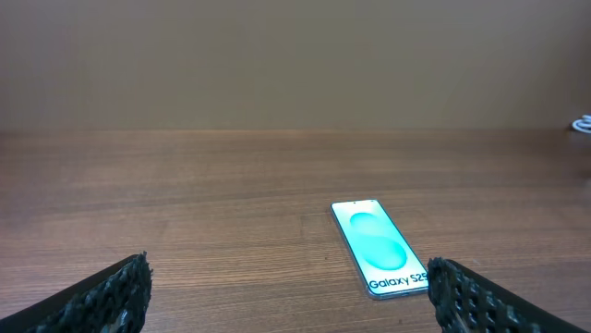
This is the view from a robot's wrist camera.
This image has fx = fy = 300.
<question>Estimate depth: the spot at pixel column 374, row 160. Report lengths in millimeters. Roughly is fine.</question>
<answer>531 millimetres.</answer>
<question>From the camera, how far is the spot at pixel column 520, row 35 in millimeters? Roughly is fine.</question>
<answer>598 millimetres.</answer>
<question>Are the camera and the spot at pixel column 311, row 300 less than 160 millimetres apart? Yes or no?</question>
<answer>No.</answer>
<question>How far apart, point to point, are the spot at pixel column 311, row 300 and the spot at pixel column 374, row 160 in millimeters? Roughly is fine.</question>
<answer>312 millimetres.</answer>
